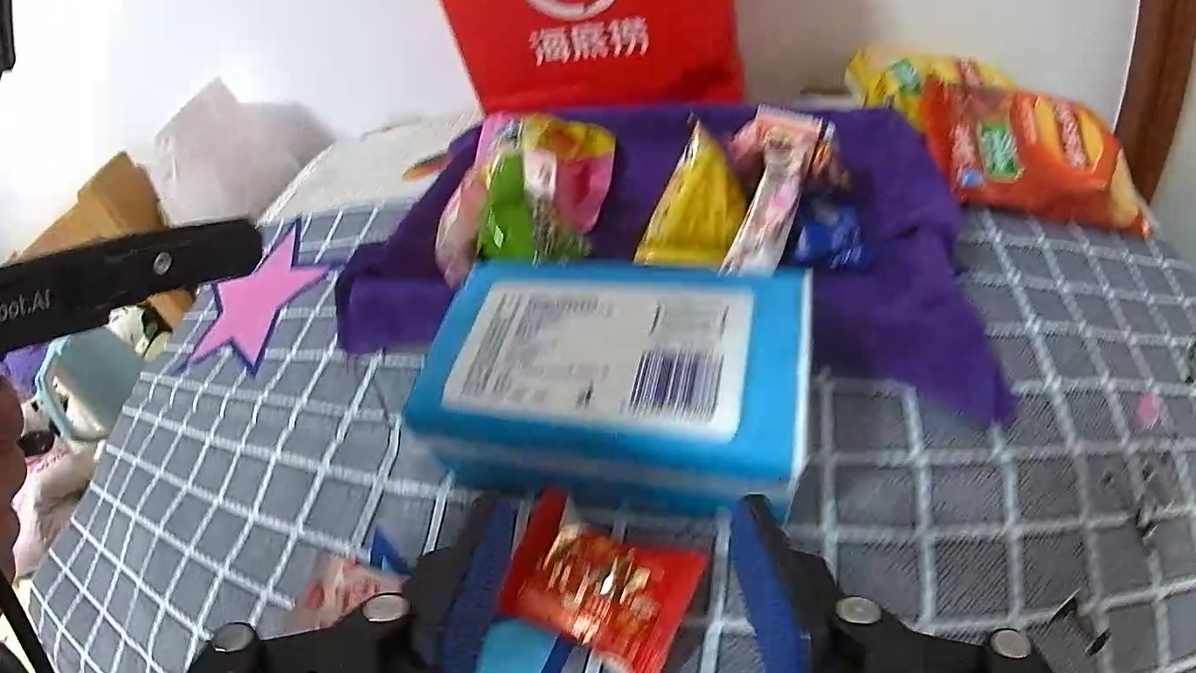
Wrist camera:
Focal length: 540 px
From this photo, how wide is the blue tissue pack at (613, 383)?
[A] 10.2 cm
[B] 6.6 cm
A
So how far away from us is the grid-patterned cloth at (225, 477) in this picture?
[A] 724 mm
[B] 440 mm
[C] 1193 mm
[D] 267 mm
D
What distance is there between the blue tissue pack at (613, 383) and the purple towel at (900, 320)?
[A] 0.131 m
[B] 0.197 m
A
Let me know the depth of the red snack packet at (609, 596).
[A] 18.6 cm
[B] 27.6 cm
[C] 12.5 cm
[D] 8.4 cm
A
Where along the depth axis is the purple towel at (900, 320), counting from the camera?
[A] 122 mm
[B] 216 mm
B
